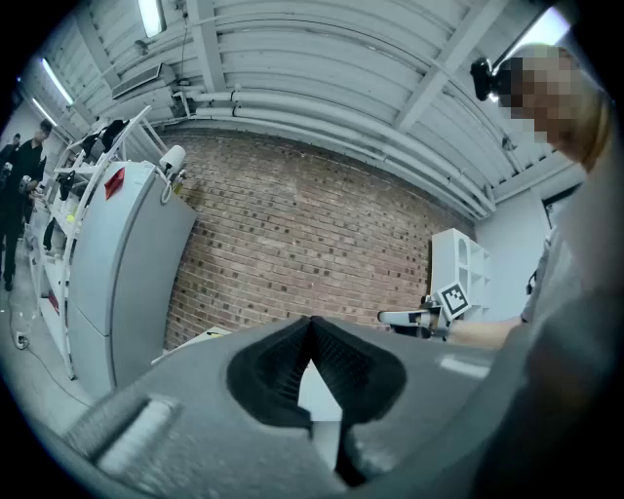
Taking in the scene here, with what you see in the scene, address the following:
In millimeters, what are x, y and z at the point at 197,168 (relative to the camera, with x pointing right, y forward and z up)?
(-1095, 1086, 766)

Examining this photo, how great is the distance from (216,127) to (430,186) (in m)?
2.681

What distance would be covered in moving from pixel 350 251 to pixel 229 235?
948mm

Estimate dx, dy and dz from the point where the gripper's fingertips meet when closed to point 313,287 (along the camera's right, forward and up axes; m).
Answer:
(-0.002, 0.943, -0.229)

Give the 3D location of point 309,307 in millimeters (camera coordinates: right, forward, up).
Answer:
(-22, 1018, -427)

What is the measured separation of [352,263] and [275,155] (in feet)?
3.967

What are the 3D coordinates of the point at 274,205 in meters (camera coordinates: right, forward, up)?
(-0.305, 1.132, 0.347)

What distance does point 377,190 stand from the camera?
4.418ft

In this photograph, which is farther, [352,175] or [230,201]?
[352,175]

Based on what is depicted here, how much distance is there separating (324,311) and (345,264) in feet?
1.283

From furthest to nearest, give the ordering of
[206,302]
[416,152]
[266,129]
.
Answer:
[266,129] → [416,152] → [206,302]

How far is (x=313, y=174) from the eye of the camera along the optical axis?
1254 mm

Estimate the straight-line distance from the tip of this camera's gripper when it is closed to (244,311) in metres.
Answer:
1.037

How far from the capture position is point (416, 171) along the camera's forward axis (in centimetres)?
131.4

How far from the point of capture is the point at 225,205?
1066 mm

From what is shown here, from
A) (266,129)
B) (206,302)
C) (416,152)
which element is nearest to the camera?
(206,302)

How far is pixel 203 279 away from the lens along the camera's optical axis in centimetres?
92.7

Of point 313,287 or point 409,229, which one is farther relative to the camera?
point 409,229

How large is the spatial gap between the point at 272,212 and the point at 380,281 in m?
1.042

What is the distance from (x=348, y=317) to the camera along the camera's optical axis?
104.7 cm

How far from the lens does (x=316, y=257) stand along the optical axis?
1101mm

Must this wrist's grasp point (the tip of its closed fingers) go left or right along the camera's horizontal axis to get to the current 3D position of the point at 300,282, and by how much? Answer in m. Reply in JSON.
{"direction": "left", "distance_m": 0.094}

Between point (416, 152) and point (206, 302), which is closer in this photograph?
point (206, 302)

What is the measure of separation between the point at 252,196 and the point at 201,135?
1119mm

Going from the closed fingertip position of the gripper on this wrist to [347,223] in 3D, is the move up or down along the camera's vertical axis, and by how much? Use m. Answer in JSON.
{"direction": "up", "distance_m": 0.262}

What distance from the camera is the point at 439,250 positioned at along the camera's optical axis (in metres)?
1.168

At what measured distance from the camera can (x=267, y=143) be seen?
1258 millimetres
